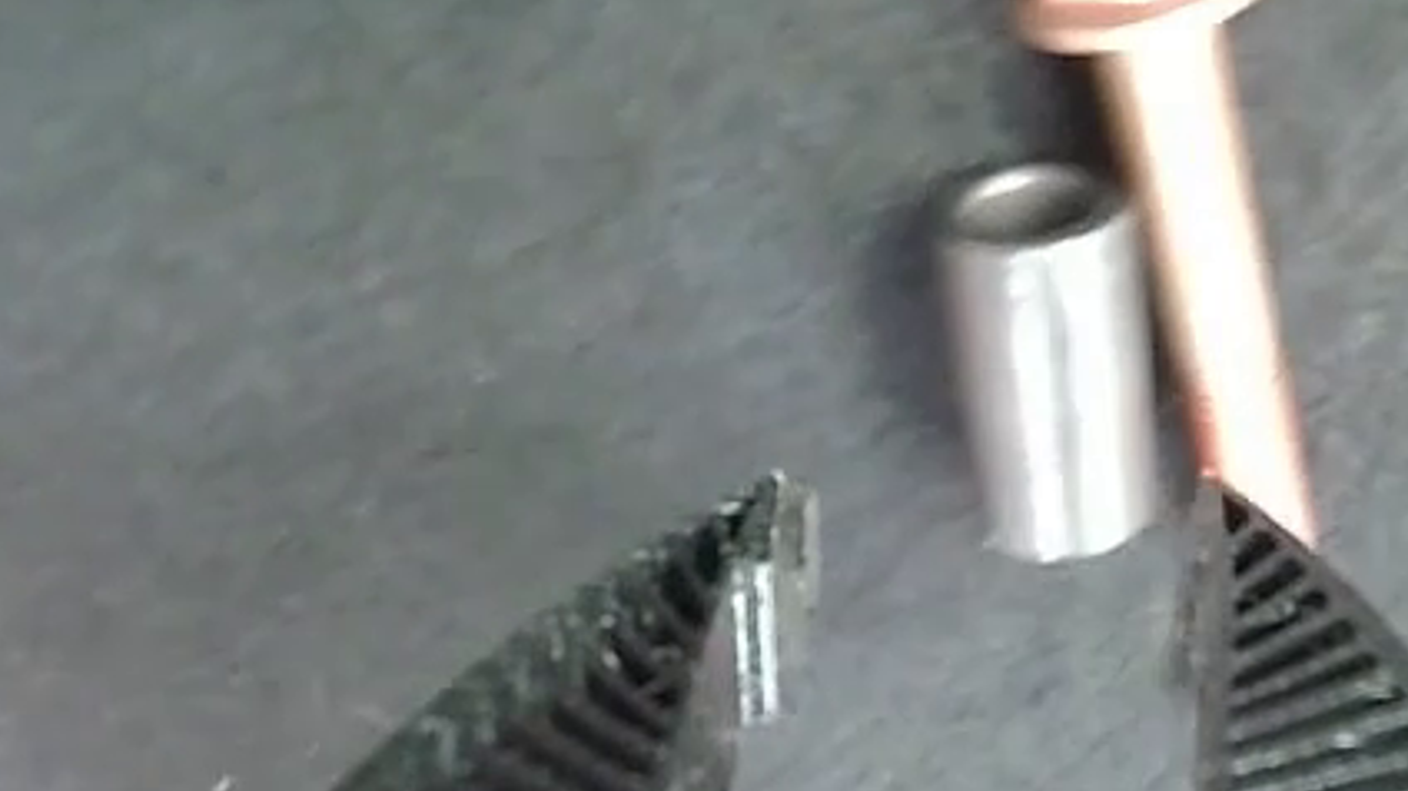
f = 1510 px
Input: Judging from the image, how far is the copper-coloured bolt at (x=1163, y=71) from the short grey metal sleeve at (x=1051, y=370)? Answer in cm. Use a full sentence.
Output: In the real scene, the copper-coloured bolt at (x=1163, y=71) and the short grey metal sleeve at (x=1051, y=370) are separated by 3.2 cm, point to point.
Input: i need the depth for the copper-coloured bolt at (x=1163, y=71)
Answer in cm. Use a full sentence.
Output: The copper-coloured bolt at (x=1163, y=71) lies at roughly 14.1 cm from the camera.
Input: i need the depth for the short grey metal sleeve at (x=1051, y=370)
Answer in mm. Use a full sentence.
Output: Along the camera's viewing axis, the short grey metal sleeve at (x=1051, y=370) is 154 mm out.
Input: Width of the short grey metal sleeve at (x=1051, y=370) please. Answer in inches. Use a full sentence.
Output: Width-wise, the short grey metal sleeve at (x=1051, y=370) comes in at 0.8 in.
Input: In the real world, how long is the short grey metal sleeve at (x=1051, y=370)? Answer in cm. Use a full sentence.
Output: The span of the short grey metal sleeve at (x=1051, y=370) along its longest direction is 4.4 cm.
